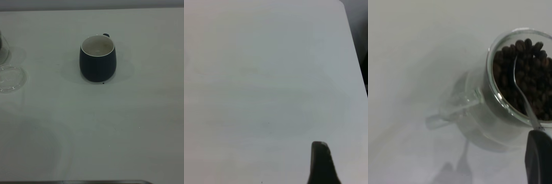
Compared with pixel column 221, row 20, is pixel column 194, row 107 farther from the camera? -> no
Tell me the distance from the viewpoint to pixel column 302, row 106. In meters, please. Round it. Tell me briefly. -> Somewhere near 0.53 m.
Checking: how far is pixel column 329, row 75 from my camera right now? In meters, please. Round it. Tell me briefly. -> 0.59 m from the camera.
